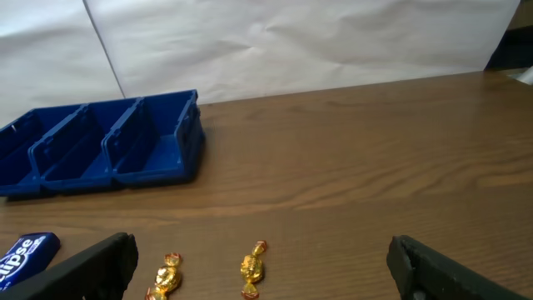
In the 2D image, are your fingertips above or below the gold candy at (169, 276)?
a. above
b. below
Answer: a
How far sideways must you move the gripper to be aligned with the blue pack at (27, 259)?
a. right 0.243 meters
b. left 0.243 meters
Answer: b
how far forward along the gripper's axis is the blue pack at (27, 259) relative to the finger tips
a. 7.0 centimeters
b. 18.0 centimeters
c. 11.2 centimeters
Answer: c
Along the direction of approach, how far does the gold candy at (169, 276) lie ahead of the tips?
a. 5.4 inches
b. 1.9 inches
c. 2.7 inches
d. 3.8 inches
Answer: d
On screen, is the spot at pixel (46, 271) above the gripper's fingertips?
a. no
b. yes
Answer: a
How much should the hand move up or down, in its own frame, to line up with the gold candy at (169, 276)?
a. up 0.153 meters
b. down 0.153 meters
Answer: b
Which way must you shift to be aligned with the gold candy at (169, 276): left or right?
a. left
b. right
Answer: a
